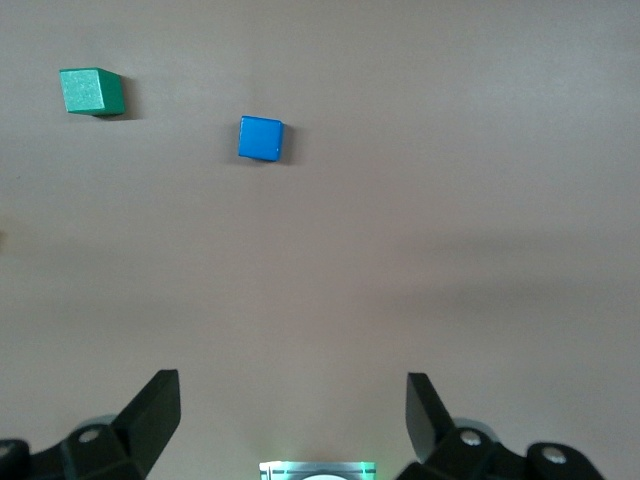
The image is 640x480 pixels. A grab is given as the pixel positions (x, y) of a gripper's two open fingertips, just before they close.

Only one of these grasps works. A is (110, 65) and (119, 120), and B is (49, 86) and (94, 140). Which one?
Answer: A

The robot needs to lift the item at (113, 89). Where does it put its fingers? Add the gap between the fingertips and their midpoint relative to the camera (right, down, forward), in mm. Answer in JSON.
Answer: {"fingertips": [[75, 65], [117, 121]], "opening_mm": 84, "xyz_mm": [-293, -192, 499]}

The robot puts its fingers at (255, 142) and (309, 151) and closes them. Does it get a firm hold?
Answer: No

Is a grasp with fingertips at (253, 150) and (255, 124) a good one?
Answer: No

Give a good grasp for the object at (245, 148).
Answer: [[236, 135], [291, 143]]

